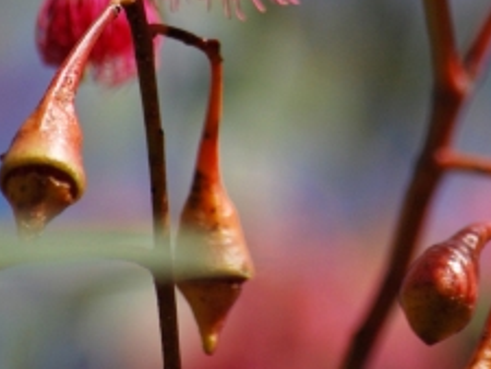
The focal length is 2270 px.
The estimated depth of the ribbed bud @ (51, 145) from the camera is 10.8 inches.
Looking through the camera, the seed pod @ (212, 228) is about 11.7 inches away.
In this image, the depth of the spot at (201, 230) is roughly 11.6 inches.
Straight-line distance, the seed pod @ (212, 228) to the ribbed bud @ (51, 145): 1.2 inches.
